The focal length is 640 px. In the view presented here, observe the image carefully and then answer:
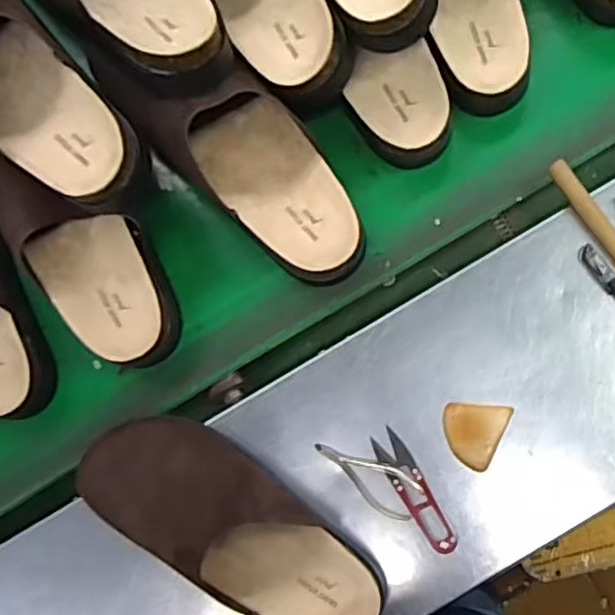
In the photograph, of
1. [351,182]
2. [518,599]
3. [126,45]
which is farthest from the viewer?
[518,599]

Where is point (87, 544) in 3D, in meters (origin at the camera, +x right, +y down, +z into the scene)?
(-0.189, 0.211, 0.575)

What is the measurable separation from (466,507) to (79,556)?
13.48 inches

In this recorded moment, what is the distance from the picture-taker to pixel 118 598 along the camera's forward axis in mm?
569

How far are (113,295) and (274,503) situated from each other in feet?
0.778

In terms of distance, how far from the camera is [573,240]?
555 millimetres

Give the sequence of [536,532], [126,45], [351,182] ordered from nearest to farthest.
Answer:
[536,532] < [126,45] < [351,182]

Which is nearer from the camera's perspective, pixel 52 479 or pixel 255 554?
pixel 255 554

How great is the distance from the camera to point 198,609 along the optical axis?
0.550m

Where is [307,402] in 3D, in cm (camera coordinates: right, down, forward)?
(0.2, 8.7, 57.0)

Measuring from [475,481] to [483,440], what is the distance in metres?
0.037

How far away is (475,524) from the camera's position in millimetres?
519

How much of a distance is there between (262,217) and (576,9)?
1.146ft

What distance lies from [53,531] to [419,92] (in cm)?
50.2

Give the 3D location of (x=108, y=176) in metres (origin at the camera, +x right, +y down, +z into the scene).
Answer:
(-0.146, -0.092, 0.566)

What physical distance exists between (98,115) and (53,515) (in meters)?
0.332

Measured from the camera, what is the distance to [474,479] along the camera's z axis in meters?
0.528

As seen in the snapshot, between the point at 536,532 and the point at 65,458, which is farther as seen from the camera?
the point at 65,458

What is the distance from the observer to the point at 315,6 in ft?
1.914

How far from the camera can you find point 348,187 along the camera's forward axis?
2.056ft

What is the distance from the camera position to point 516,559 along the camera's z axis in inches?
19.93

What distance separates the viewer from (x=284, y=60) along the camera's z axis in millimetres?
587

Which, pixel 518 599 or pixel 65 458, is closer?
pixel 65 458
